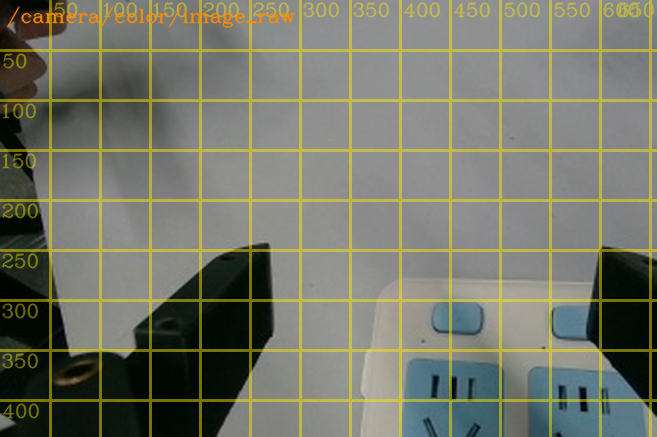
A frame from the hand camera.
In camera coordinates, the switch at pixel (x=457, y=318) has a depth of 16 cm.
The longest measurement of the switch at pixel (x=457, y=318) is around 2 cm.
